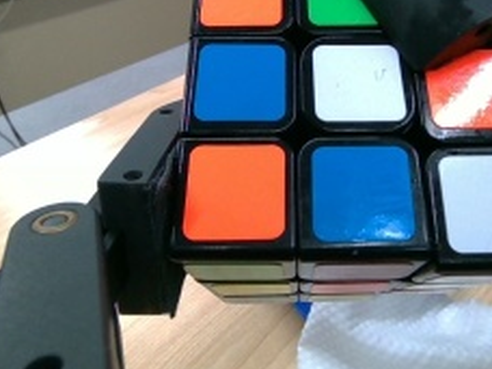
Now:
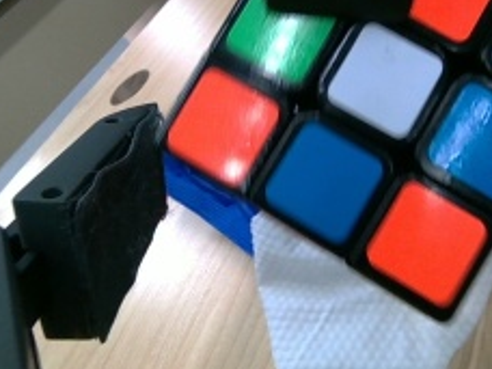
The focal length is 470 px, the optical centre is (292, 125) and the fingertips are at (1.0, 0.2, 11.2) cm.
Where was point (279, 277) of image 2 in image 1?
[324, 346]
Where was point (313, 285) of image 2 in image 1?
out of view
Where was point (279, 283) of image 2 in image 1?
[321, 352]
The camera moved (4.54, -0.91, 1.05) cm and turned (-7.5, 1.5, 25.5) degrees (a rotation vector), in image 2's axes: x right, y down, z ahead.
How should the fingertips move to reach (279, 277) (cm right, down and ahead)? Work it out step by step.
Match in image 1: (324, 346)
Lens distortion: small
Without the rotation = (324, 346) rotated by (7.5, -1.5, -25.5) degrees = (385, 246)
Shift in x = 385 - 279 = 106 px
Pixels from centre = 385 - 292 = 93 px
Depth = (focal length * move right - pixels from centre * move ahead) / shift = (470 * 4.54 - 93 * 1.05) / 106 = (2133.8 - 97.65) / 106 = 2036.15 / 106 = 19.2 cm
Right of the camera = (x - centre x) * depth / focal length = (279 - 292) * 19.2 / 470 = -0.5 cm
Down from the camera = (y - centre y) * depth / focal length = (277 - 125) * 19.2 / 470 = 6.2 cm
From the fingertips = (right, down, depth) - fingertips = (-0.5, 6.2, 19.2) - (1.0, 0.2, 11.2) = (-1.5, 6.0, 8.0) cm
Would closing now pinch that exact spot? no
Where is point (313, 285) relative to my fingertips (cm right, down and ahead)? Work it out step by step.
Match in image 1: out of view, so can't triangulate
Depth: about 18.5 cm
Right of the camera = (x - centre x) * depth / focal length = (313 - 292) * 18.5 / 470 = 0.8 cm
Down from the camera = (y - centre y) * depth / focal length = (285 - 125) * 18.5 / 470 = 6.3 cm
From the fingertips = (right, down, depth) - fingertips = (0.8, 6.3, 18.5) - (1.0, 0.2, 11.2) = (-0.2, 6.1, 7.3) cm
Would closing now pinch that exact spot? no
